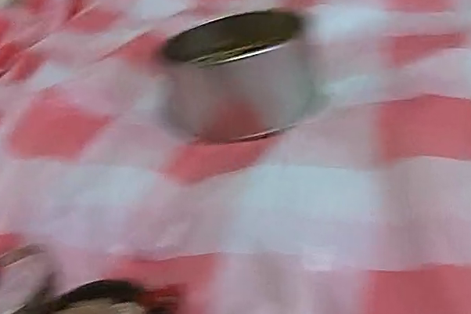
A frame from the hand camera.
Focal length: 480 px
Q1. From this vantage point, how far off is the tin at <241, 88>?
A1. ~10.0 inches

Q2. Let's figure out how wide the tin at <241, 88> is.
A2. ~3.5 inches

